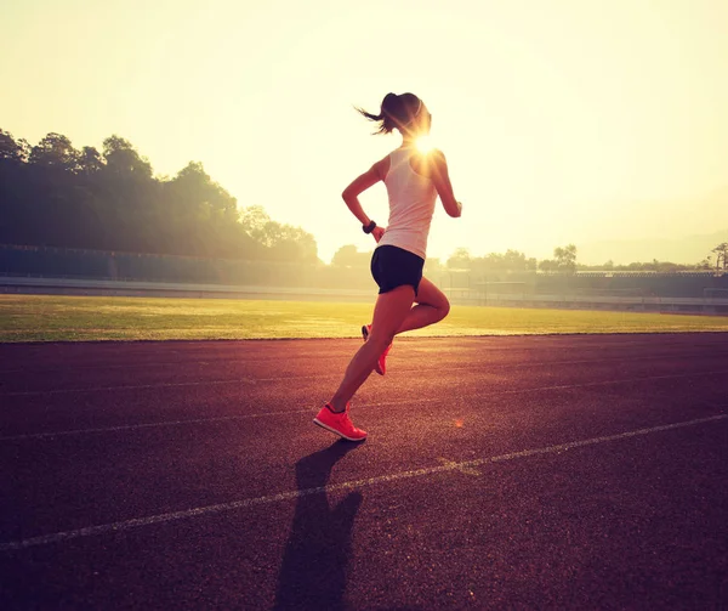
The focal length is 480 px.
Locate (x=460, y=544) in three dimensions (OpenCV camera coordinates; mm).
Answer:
(413, 1024, 2059)

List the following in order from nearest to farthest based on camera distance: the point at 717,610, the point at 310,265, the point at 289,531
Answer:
1. the point at 717,610
2. the point at 289,531
3. the point at 310,265

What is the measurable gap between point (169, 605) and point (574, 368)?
7.10 metres

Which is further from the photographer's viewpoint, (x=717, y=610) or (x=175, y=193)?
(x=175, y=193)

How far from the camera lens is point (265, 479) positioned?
107 inches

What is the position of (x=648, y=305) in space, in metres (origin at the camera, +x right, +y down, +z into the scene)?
(29.31, 0.00, 49.50)

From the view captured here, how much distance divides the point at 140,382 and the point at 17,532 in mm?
3605

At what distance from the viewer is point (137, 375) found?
577 centimetres

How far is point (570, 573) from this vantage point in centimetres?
186

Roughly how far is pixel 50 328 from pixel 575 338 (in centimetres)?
1315

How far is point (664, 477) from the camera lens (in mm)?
2938

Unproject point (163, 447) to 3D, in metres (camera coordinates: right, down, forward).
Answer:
(-1.34, 0.95, 3.20)

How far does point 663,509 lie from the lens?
2.48 m

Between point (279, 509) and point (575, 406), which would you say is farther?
point (575, 406)

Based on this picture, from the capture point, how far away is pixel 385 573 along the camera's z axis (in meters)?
1.82

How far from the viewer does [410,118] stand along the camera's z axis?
10.9 feet

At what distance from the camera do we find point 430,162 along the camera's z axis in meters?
3.23

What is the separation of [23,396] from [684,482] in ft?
17.6

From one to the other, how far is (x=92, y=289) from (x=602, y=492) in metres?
42.0

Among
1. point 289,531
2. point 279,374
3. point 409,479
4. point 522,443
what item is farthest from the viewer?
point 279,374

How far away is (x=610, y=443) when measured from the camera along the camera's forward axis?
3.60 meters

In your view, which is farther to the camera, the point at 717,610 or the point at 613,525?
the point at 613,525

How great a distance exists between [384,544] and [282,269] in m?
58.4
